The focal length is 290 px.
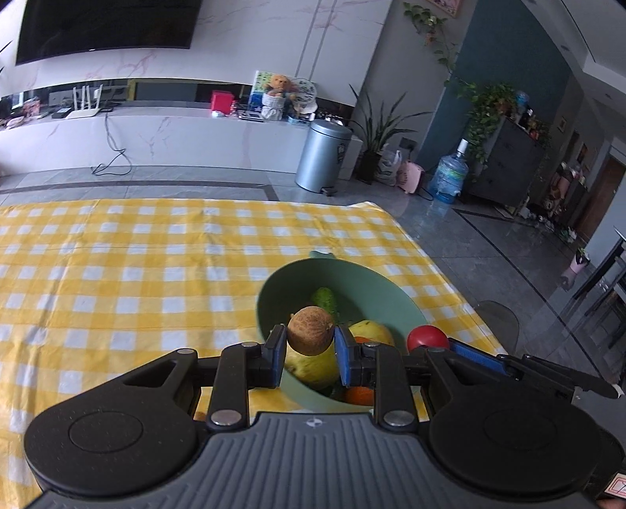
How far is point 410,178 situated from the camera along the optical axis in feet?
6.989

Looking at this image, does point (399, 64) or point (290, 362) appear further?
point (399, 64)

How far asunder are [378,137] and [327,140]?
0.598m

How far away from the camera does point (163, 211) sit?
1.567ft

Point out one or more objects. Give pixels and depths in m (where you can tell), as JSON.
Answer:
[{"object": "small round brown fruit", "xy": [311, 331], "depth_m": 0.147}, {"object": "tomato", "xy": [427, 337], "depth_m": 0.164}, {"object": "large yellow-green pear", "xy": [312, 363]}, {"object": "green bowl", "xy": [360, 281], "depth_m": 0.373}]

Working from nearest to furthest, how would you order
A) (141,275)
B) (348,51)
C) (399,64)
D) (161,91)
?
(141,275) < (161,91) < (348,51) < (399,64)

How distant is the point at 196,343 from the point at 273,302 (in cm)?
10.1

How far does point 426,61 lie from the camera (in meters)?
1.811

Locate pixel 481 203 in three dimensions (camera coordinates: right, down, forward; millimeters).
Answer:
(1859, -571, 2832)

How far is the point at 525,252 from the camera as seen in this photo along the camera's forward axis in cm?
213.5

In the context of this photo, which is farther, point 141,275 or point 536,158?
point 536,158

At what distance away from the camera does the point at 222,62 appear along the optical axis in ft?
4.703

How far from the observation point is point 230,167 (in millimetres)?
1656

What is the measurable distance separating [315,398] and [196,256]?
284 mm

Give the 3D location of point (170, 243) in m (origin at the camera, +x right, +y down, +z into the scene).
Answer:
(-0.220, -0.019, 0.419)

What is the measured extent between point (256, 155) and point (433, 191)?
5.108 ft

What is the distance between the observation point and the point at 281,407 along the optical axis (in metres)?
0.270

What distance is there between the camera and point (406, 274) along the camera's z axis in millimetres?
525
